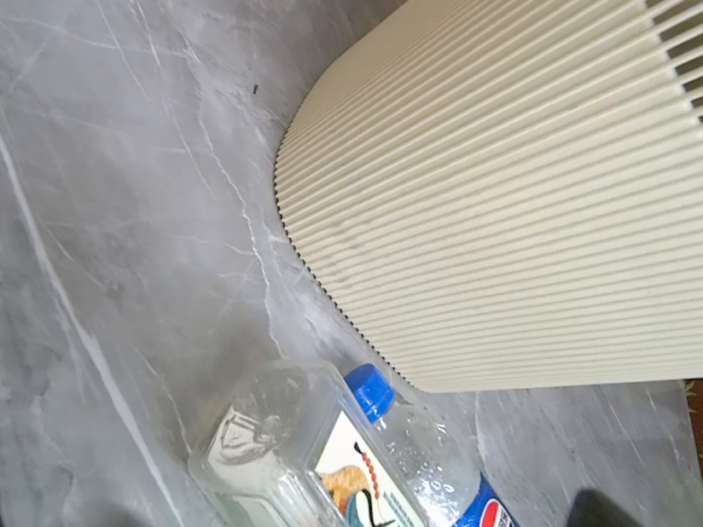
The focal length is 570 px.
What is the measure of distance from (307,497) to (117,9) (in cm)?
23.3

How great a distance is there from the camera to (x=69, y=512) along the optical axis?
0.677 feet

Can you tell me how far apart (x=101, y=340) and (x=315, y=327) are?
4.99 inches

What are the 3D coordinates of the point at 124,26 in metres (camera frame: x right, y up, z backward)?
(-0.118, 0.114, -0.275)

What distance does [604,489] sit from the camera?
550 millimetres

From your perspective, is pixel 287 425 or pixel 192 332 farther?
pixel 192 332

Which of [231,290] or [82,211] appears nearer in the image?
[82,211]

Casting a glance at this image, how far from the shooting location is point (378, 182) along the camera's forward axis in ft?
0.921

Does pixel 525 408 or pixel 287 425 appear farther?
pixel 525 408

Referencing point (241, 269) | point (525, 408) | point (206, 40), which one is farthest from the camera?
point (525, 408)

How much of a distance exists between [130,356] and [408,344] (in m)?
0.164

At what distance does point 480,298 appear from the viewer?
0.294 metres

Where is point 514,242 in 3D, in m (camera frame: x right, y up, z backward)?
(0.069, 0.010, -0.262)

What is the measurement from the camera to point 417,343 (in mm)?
341

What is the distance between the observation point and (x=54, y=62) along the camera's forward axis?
0.240m

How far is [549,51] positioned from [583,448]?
0.413 metres

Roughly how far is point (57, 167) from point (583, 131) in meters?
0.211

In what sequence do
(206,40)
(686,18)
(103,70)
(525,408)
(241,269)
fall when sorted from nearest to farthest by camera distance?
(686,18), (103,70), (241,269), (206,40), (525,408)

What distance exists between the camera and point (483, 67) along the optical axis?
0.785ft

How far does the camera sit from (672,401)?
2.503 feet

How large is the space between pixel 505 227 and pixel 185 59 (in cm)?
18.7

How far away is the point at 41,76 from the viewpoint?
23.4 centimetres

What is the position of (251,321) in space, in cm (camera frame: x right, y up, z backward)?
(-5.3, -2.7, -29.3)
